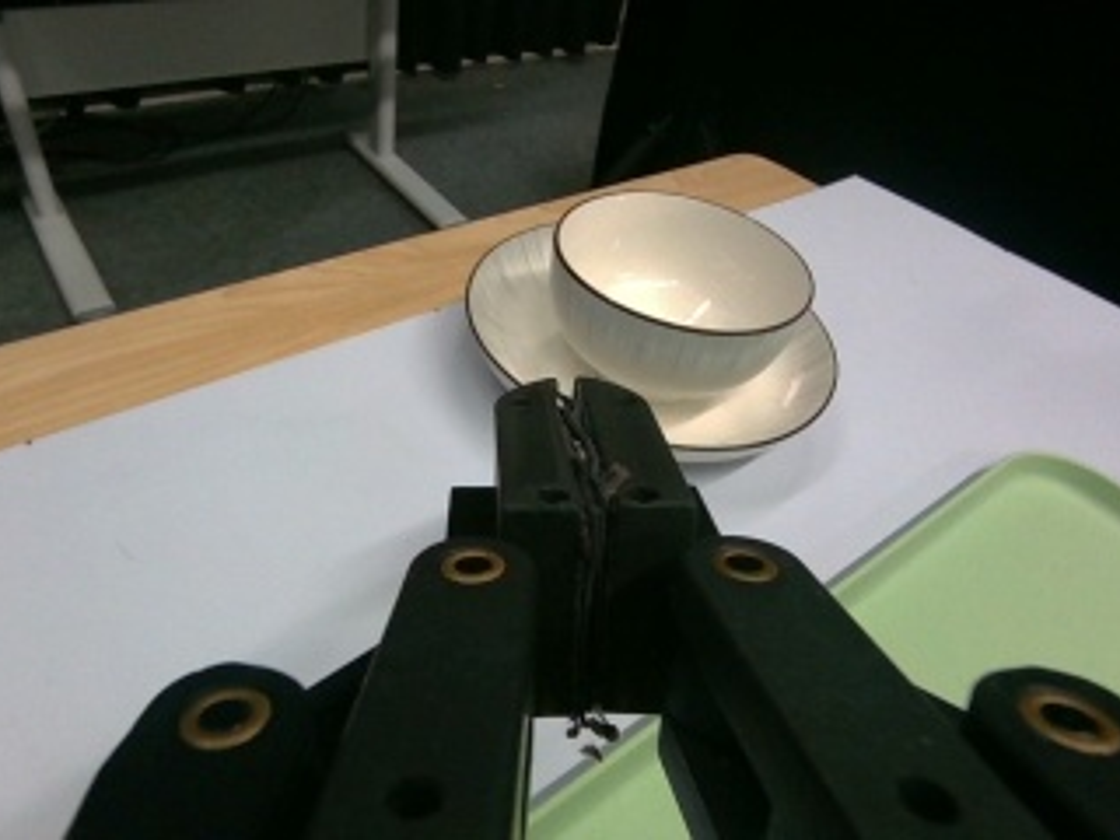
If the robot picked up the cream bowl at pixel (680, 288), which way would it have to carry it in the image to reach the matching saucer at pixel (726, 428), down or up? down
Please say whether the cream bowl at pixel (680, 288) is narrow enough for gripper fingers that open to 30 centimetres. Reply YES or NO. YES
